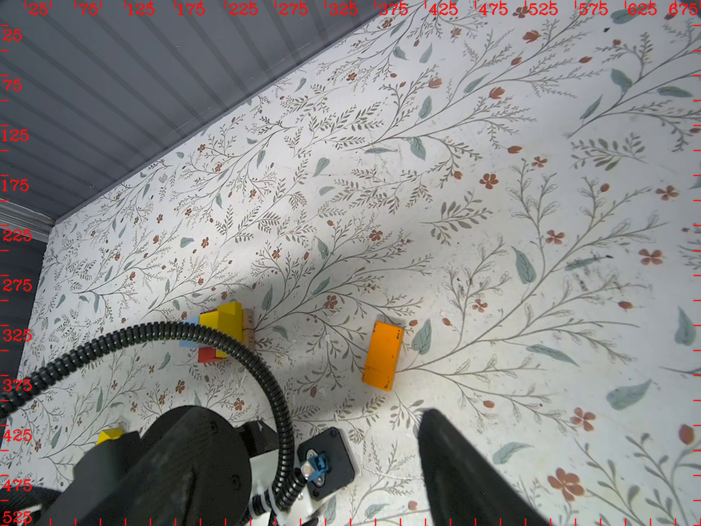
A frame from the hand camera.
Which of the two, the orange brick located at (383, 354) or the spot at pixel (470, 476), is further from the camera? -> the orange brick located at (383, 354)
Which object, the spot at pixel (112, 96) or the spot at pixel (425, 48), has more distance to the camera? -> the spot at pixel (112, 96)
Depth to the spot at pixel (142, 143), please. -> 0.575 metres
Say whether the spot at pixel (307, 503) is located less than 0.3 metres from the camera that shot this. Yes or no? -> yes
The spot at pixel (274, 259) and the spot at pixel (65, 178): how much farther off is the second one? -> 0.204 metres
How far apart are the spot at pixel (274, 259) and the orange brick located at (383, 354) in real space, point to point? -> 0.188 metres
